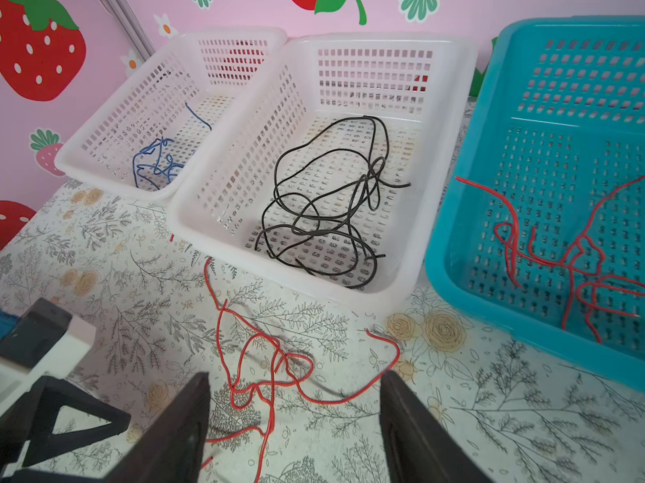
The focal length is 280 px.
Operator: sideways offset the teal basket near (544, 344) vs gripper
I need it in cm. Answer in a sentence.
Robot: The off-center distance of the teal basket near (544, 344) from the gripper centerline is 15.3 centimetres to the right.
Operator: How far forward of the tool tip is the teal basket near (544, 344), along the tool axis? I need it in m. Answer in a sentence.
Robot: Looking down the gripper's axis, the fingertips are behind the teal basket near (544, 344) by 0.062 metres.
